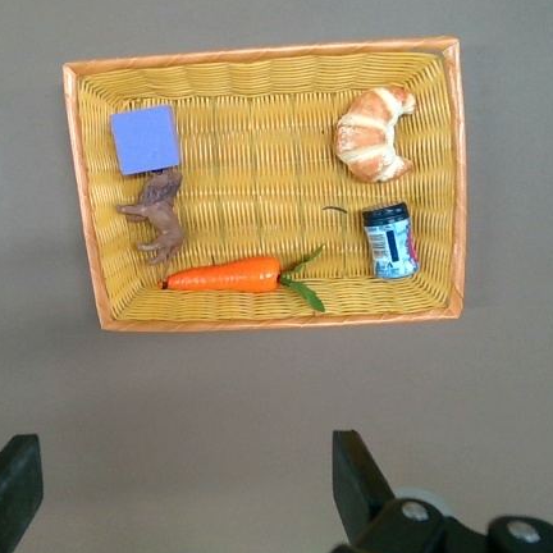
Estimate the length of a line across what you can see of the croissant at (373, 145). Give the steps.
True span ≈ 9.4 cm
Edges: (372, 181), (376, 89)
Span in the image = √((376 − 372)² + (181 − 89)²) = 92 px
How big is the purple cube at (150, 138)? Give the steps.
True span ≈ 6.2 cm
Edges: (116, 145), (176, 134)
Span in the image = √((176 − 116)² + (145 − 134)²) = 61 px
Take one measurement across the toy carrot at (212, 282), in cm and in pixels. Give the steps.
True span ≈ 15.3 cm
Edges: (159, 285), (291, 280)
Span in the image = √((291 − 159)² + (285 − 280)²) = 132 px
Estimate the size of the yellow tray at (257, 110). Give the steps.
True span ≈ 39.4 cm
Edges: (80, 200), (465, 176)
Span in the image = √((465 − 80)² + (200 − 176)²) = 386 px
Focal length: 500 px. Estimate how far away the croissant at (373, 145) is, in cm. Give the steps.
Depth = focal length × true span / span in the image = 500 × 9.4 / 92 = 51.1 cm
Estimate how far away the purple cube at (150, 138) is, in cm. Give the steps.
Depth = focal length × true span / span in the image = 500 × 6.2 / 61 = 50.8 cm
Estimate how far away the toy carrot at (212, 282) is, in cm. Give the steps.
Depth = focal length × true span / span in the image = 500 × 15.3 / 132 = 58.0 cm
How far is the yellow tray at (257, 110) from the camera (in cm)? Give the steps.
Depth = focal length × true span / span in the image = 500 × 39.4 / 386 = 51.0 cm
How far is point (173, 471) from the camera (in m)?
0.64
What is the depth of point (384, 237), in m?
0.53
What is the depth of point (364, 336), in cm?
59.7
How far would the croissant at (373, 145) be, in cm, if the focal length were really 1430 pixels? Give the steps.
Depth = focal length × true span / span in the image = 1430 × 9.4 / 92 = 146.1 cm
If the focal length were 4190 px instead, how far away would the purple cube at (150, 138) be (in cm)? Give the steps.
Depth = focal length × true span / span in the image = 4190 × 6.2 / 61 = 425.9 cm
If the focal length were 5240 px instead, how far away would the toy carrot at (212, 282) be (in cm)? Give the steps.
Depth = focal length × true span / span in the image = 5240 × 15.3 / 132 = 607.4 cm
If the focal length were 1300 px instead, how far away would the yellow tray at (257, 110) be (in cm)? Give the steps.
Depth = focal length × true span / span in the image = 1300 × 39.4 / 386 = 132.7 cm
